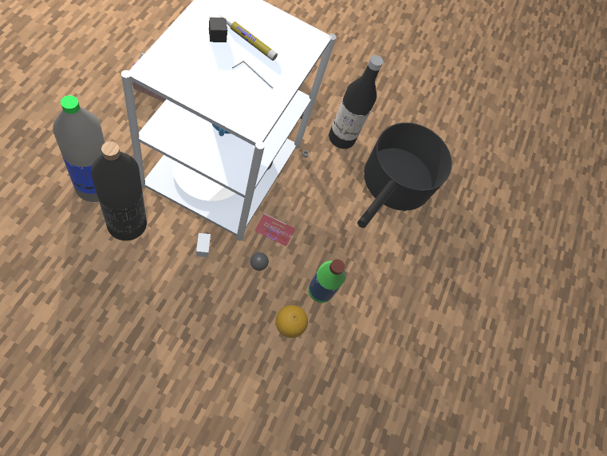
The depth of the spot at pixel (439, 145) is 140 centimeters.
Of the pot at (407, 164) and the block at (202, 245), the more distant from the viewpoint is the pot.
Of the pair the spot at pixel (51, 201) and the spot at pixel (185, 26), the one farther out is the spot at pixel (51, 201).
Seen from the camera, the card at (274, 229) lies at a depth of 131 centimeters.
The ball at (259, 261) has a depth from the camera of 122 centimeters.
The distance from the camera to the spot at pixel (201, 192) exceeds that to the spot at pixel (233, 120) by 34 centimeters.
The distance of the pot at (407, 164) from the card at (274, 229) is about 42 centimeters.
